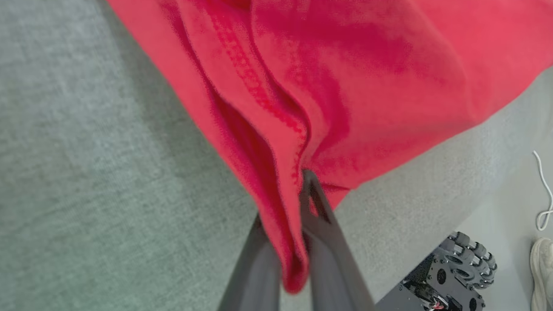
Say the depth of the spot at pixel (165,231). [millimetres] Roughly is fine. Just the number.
100
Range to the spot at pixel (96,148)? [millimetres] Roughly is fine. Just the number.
91
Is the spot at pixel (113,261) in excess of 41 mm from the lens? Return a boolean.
True
